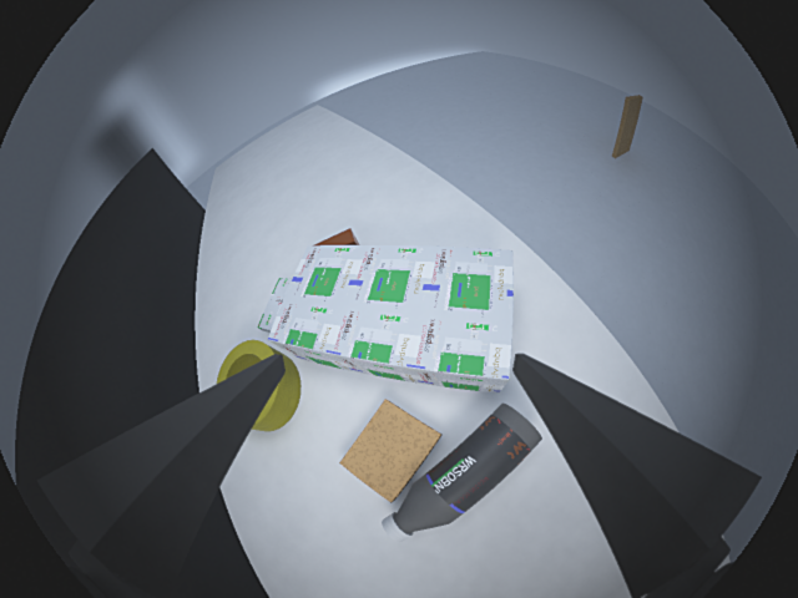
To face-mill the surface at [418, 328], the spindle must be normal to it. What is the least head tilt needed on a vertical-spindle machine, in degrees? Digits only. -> 0
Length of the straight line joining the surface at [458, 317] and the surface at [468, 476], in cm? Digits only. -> 13.9
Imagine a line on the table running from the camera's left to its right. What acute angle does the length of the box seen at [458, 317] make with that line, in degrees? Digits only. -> 13
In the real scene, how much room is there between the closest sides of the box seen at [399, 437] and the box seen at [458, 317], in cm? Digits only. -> 2.5
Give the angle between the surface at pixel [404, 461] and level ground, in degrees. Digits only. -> 0
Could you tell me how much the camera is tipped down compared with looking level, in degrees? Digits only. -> 58
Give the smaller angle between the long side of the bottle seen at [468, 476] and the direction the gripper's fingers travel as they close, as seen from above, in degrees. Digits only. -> 40
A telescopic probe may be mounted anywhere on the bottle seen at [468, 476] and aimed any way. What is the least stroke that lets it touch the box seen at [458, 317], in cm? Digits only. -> 1.4
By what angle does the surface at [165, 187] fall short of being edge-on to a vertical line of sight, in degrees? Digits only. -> 0
